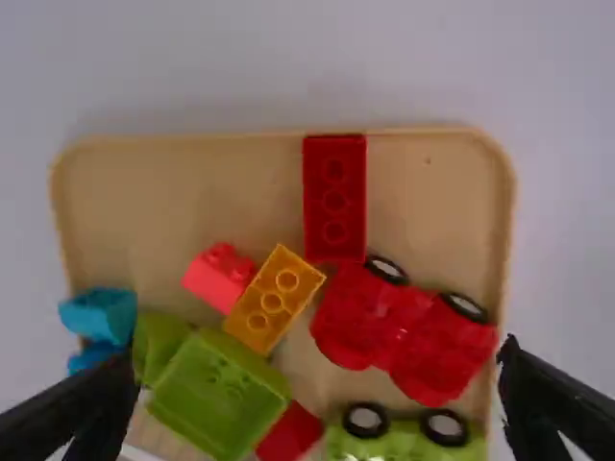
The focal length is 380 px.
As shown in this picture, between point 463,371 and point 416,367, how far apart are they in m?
0.03

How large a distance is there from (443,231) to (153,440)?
0.22 m

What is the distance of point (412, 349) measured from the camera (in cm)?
19.9

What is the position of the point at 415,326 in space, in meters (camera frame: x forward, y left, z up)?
(0.196, -0.052, -0.048)

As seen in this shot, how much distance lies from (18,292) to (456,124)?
0.32 m

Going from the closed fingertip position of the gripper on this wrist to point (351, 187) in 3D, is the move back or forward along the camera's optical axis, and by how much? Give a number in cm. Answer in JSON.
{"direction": "forward", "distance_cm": 9.3}

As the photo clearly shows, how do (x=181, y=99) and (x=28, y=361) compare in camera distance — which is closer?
(x=181, y=99)

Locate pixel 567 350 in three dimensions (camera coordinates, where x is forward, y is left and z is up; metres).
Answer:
(0.215, -0.146, -0.067)

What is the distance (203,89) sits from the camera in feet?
0.69

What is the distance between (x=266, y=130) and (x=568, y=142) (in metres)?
0.16

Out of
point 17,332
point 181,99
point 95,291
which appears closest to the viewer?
point 181,99

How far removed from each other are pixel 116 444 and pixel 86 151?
0.19 meters

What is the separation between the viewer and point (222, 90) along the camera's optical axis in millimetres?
210

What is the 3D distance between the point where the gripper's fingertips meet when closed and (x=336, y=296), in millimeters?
108

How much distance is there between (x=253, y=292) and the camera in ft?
0.69

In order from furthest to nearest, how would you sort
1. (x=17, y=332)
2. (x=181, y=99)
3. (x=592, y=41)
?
(x=17, y=332) → (x=181, y=99) → (x=592, y=41)

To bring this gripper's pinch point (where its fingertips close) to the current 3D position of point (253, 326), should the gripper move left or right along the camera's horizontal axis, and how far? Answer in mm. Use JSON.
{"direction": "left", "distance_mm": 36}

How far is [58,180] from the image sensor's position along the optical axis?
0.759 ft

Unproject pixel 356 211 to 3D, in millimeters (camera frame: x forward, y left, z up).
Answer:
(191, -20, 11)

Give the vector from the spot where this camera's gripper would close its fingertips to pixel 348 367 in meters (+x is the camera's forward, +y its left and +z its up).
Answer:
(0.111, -0.017, -0.039)

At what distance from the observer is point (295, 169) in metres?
0.21

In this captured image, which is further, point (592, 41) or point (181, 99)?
point (181, 99)

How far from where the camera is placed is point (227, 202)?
8.72 inches

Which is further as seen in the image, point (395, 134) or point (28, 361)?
point (28, 361)

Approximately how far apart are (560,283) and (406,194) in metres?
0.10

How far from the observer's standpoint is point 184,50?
0.21 metres

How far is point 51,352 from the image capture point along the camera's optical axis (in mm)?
284
